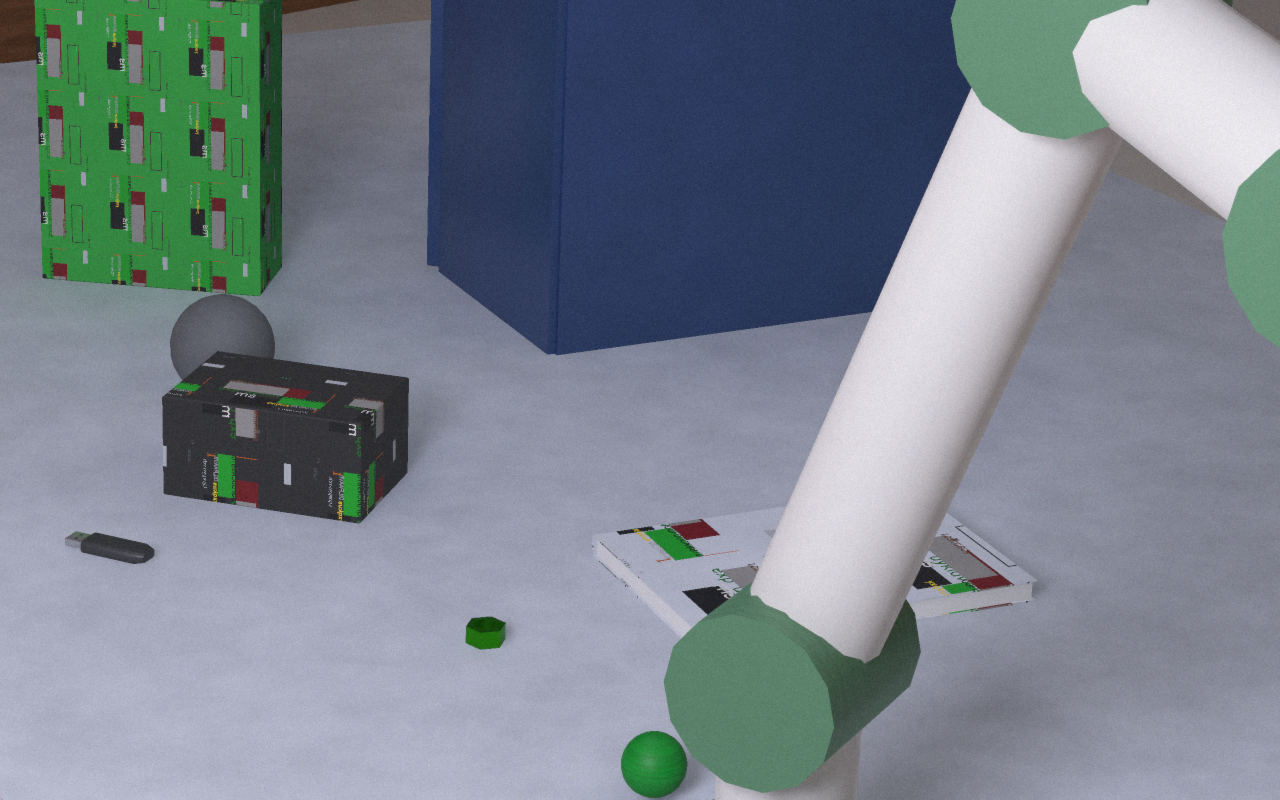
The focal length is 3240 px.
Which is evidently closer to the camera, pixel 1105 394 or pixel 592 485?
pixel 592 485

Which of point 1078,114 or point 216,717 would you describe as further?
point 216,717

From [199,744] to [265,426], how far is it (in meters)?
0.305

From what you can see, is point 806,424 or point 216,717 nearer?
point 216,717

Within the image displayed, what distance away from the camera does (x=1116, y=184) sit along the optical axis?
258.8 cm

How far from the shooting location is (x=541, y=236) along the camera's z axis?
2.155 metres

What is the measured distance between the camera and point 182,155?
87.72 inches

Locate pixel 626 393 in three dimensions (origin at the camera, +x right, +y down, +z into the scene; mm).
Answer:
(-9, -4, 2110)

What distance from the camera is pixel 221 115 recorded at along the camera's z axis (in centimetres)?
221.4

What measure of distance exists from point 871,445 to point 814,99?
86.5 cm

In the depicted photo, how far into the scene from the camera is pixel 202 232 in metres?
2.246

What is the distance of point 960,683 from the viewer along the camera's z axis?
172.7cm

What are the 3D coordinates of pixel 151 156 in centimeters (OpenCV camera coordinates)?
(-33.7, -16.8, 223.1)

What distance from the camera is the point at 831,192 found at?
87.71 inches

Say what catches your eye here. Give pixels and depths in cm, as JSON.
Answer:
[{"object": "box", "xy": [285, 436], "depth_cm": 188.8}, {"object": "nut", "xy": [485, 632], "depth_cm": 174.0}]

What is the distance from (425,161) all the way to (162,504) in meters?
0.717

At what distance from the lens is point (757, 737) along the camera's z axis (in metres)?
1.418

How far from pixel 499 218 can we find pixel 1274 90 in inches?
43.07
